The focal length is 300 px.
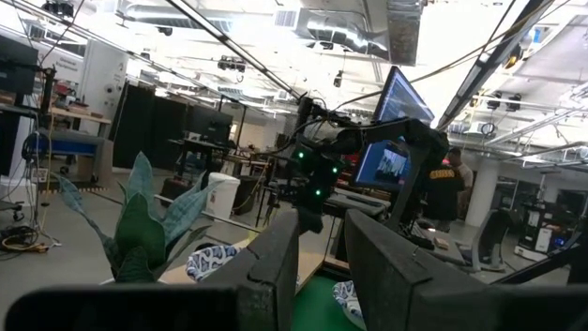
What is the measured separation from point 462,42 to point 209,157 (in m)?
3.999

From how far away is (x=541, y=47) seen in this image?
3395mm

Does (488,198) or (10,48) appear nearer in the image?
(10,48)

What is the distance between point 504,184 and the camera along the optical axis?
16.177 ft

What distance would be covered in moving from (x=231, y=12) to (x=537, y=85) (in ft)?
14.522

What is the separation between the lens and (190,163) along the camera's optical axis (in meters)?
5.105

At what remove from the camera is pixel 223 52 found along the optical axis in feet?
18.288

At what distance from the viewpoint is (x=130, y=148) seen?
5172mm

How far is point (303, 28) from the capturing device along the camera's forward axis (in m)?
3.974

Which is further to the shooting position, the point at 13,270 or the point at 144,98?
the point at 144,98

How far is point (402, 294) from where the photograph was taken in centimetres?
6.2

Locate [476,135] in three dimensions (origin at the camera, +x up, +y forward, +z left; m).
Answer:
(0.504, 5.060, -3.068)

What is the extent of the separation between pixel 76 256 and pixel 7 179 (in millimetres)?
1300

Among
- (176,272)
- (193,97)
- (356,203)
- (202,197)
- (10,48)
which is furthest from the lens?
(193,97)

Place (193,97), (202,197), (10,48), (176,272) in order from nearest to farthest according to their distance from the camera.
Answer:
(202,197) → (176,272) → (10,48) → (193,97)

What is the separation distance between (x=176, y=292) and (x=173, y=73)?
626.6 centimetres

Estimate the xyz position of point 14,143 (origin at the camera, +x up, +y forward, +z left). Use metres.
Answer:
(0.203, 2.847, 2.637)

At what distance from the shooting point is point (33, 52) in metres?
2.739

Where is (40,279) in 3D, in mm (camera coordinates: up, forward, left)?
(-730, 1915, 1616)

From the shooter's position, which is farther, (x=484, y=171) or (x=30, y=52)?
(x=484, y=171)

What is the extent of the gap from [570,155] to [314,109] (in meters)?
5.444

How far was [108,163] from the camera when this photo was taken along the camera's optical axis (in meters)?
4.471

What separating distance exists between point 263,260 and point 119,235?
31.9cm
